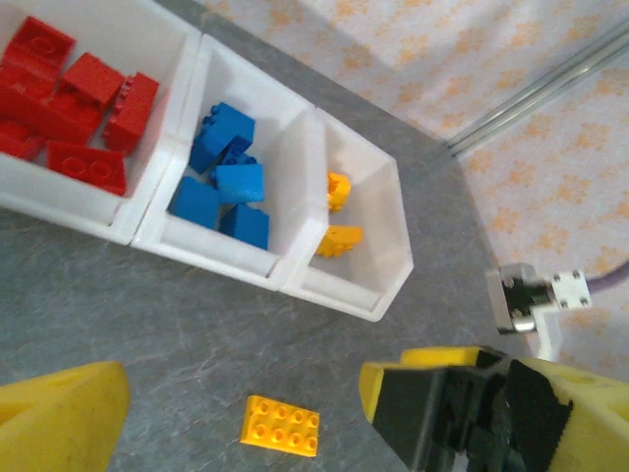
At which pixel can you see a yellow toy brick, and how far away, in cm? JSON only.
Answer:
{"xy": [282, 426], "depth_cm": 28.9}

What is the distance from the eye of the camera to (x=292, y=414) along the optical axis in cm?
29.7

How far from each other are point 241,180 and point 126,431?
7.68 inches

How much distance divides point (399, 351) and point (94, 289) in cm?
31.3

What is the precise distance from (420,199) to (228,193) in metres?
0.39

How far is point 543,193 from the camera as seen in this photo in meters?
0.71

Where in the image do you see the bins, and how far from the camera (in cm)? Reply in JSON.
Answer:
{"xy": [295, 177], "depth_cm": 34.2}

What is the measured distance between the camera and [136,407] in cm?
24.2

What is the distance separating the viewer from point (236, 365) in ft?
0.98

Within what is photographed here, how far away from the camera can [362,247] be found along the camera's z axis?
1.396 feet

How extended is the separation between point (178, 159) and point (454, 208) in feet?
1.88

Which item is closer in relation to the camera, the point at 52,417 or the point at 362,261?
the point at 52,417

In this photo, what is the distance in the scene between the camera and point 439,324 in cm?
50.4

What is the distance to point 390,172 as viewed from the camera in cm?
42.8

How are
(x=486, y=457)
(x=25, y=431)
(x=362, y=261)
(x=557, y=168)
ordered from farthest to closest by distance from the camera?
(x=557, y=168) → (x=362, y=261) → (x=486, y=457) → (x=25, y=431)

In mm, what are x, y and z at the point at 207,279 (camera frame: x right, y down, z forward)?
(-83, 35, 314)

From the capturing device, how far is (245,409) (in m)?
0.29

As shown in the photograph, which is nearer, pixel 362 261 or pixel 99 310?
pixel 99 310

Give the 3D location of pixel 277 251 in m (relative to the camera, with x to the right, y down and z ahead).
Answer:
(-0.026, 0.012, 0.319)
